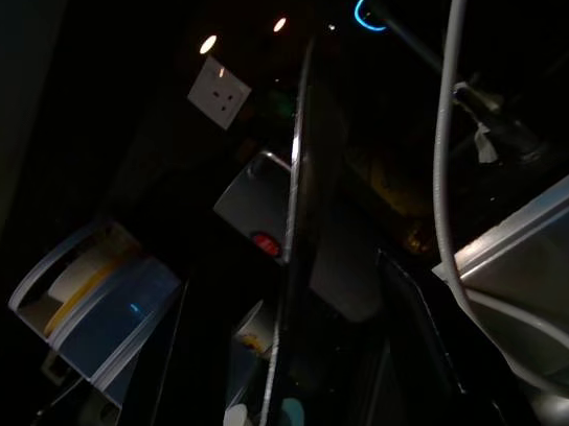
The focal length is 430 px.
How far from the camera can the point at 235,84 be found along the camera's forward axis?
22.77 inches

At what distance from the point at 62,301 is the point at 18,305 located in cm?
6.1

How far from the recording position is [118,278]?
67.8cm

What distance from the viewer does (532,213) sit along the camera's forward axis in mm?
402

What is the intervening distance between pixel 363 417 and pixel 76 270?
0.48m

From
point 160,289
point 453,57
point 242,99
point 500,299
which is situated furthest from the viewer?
point 160,289

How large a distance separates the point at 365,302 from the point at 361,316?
2.5cm

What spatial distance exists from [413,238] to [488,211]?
8.6 centimetres

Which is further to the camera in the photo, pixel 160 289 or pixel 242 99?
pixel 160 289

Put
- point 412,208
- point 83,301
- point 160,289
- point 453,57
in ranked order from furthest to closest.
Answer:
point 160,289
point 83,301
point 412,208
point 453,57

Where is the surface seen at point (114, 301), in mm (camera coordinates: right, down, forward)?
(-265, 137, 662)

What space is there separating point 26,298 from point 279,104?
489mm

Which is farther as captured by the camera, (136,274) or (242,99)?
(136,274)

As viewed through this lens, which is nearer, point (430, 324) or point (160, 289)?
point (430, 324)

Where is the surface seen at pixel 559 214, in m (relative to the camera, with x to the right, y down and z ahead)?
(0.247, 0.001, 0.390)

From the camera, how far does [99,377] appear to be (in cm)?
62.5

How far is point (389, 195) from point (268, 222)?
0.14m

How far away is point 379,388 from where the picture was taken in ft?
1.45

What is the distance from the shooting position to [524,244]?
1.348 feet

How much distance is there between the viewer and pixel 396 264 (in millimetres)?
94

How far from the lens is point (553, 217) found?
1.291ft

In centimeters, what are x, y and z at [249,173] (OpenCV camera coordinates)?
(-3.9, -4.4, 47.1)

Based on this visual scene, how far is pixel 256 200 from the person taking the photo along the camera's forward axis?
48.0 cm
